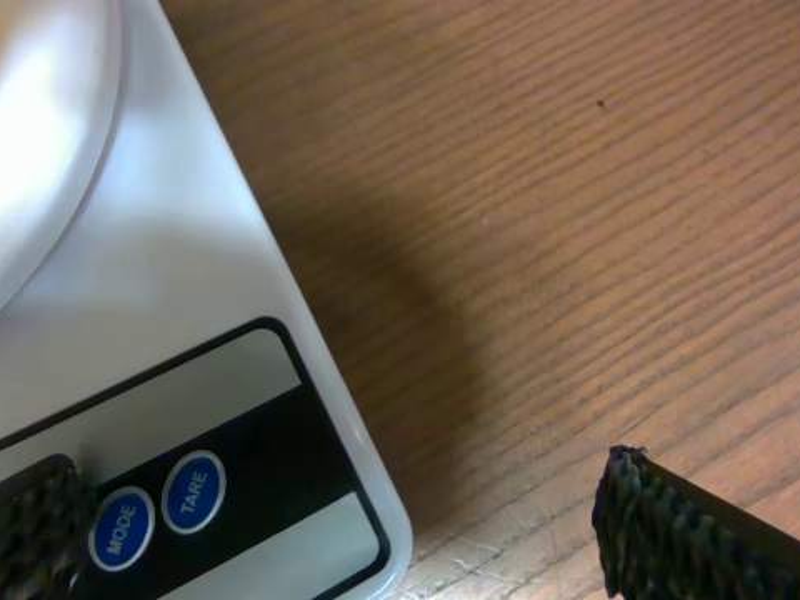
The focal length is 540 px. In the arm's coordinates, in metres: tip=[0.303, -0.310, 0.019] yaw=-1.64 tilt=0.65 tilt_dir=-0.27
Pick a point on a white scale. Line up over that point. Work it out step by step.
White scale: pixel (145, 367)
Spot straight below the gripper: (333, 482)
Gap right in the image ≈ -0.037 m
Gap up in the image ≈ 0.022 m
Image right, in the arm's axes = (cos(yaw), sin(yaw)) = (cos(-1.64), sin(-1.64)) = (-0.069, -0.998)
Image up, in the arm's axes = (-sin(yaw), cos(yaw)) = (0.998, -0.069)
Move = gap right × image right + gap up × image up = -0.037 × (-0.069, -0.998) + 0.022 × (0.998, -0.069) = (0.025, 0.035) m
Target = tip + move = (0.303, -0.310) + (0.025, 0.035) = (0.328, -0.275) m
Length of the move = √(0.025² + 0.035²) = 0.043 m
Lined up already (within 0.02 m)? 0.043 ≥ 0.02, so no
